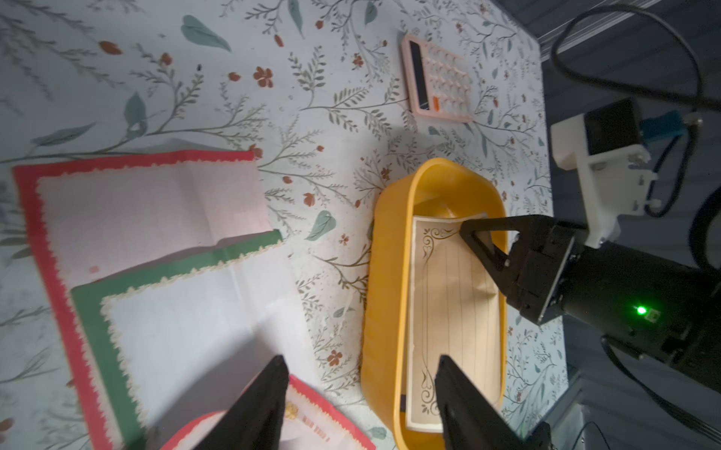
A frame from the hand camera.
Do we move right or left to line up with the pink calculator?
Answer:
My answer: right.
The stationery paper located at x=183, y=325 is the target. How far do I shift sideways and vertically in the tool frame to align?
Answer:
Move the gripper 11.4 cm left and 4.1 cm down.
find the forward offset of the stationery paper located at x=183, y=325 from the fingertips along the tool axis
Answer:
Roughly 5.6 cm.
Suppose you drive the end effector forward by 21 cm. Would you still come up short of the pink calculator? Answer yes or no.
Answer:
Yes.
